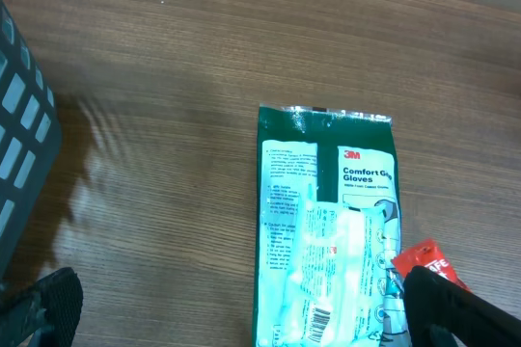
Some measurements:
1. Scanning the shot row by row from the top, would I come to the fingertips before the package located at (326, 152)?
no
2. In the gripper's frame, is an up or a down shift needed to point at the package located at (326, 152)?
down
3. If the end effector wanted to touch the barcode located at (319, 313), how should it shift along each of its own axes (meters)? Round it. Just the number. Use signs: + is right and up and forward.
[0.05, -0.12, 0.09]
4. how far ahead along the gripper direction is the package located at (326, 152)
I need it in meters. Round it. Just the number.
0.20
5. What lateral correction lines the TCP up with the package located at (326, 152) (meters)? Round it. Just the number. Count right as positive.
0.07
